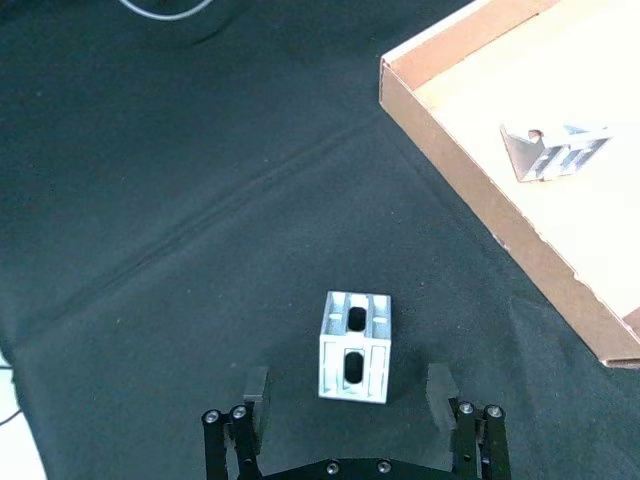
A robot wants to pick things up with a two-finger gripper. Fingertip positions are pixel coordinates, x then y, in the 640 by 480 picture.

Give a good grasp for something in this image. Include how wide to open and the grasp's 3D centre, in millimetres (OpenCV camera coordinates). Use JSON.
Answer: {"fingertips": [[302, 338], [409, 348]], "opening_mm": 56, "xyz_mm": [19, 54, 206]}

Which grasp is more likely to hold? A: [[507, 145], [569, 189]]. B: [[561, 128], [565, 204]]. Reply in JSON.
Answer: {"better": "B", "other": "slips"}

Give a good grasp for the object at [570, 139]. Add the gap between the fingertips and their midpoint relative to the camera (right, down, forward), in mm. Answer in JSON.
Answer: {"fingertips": [[480, 146], [617, 184]], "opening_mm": 75, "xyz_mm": [129, -43, 221]}

